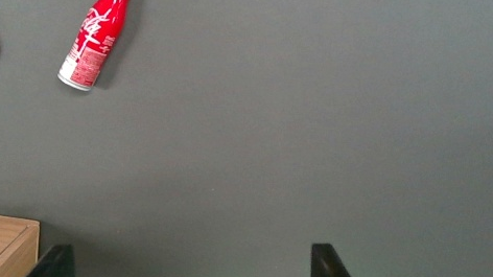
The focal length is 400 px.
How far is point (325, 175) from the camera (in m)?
0.670
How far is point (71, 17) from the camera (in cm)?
61.5
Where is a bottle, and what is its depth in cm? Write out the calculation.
Pixel: (102, 23)
Opposite edges: (84, 19), (117, 36)
Apparent span = √((117 − 84)² + (36 − 19)²) = 37 px
Physical span ≈ 5.2 cm
Depth = focal length × physical span ÷ apparent span = 400 × 5.2 ÷ 37 = 56.2 cm
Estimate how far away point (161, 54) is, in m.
0.628
